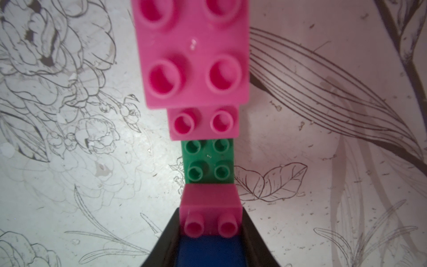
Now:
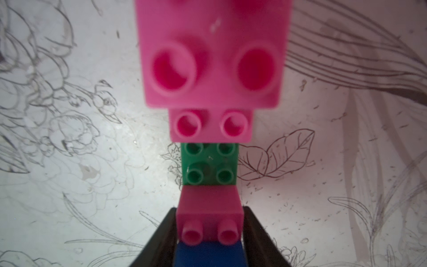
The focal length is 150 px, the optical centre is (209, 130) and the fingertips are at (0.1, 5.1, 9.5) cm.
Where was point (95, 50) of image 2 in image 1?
[131, 70]
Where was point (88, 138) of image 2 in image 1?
[108, 140]
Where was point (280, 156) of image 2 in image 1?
[274, 183]
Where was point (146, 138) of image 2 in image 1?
[160, 148]
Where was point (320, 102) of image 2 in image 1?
[314, 142]
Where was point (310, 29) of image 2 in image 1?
[312, 82]
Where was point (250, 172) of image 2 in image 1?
[247, 193]
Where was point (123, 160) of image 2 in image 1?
[136, 164]
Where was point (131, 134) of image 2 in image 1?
[147, 143]
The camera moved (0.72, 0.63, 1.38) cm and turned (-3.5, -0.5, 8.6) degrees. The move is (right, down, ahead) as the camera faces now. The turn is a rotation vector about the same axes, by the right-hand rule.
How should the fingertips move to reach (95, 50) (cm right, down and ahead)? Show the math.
In image 1: (131, 70)
Lens distortion: small
Corrected for the turn = (131, 70) rotated by (3.5, 0.5, -8.6) degrees = (122, 72)
Parallax in x = 122 - 95 = 27 px
Pixels from centre = 122 - 209 = -87 px
Depth = (focal length × move right - pixels from centre × move ahead) / parallax = (150 × 0.72 - (-87) × 1.38) / 27 = (108 - (-120.06)) / 27 = 228.06 / 27 = 8.4 cm
Right of the camera ≈ -6.4 cm
Down from the camera ≈ -4.2 cm
From the fingertips = (right, down, depth) - fingertips = (-6.4, -4.2, 8.4) - (0.1, 5.1, 9.5) = (-6.5, -9.3, -1.1) cm
If I closed now, would that point be between the fingertips? no
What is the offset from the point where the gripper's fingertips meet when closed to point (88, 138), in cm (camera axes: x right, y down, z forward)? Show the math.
In image 1: (108, 140)
Lens distortion: small
Corrected for the turn = (108, 140) rotated by (3.5, 0.5, -8.6) degrees = (112, 146)
Parallax in x = 112 - 88 = 24 px
Pixels from centre = 112 - 209 = -97 px
Depth = (focal length × move right - pixels from centre × move ahead) / parallax = (150 × 0.72 - (-97) × 1.38) / 24 = (108 - (-133.86)) / 24 = 241.86 / 24 = 10.1 cm
Right of the camera = (x - centre x) × depth / focal length = (88 - 209) × 10.1 / 150 = -8.1 cm
Down from the camera = (y - centre y) × depth / focal length = (138 - 130) × 10.1 / 150 = 0.5 cm
From the fingertips = (right, down, depth) - fingertips = (-8.1, 0.5, 10.1) - (0.1, 5.1, 9.5) = (-8.2, -4.6, 0.6) cm
If I closed now, would that point be between the fingertips? no
